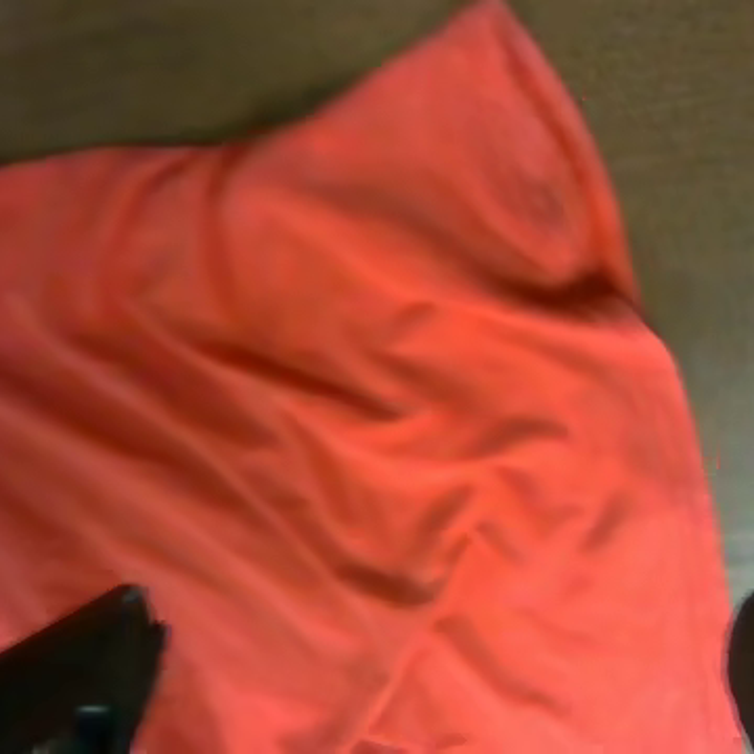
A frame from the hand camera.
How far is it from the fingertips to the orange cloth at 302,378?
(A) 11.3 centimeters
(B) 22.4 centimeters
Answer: (B)
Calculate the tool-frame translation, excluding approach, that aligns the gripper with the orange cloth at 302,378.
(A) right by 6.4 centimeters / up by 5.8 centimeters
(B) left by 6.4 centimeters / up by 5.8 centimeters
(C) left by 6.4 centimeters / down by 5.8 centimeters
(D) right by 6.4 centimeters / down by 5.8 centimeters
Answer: (C)
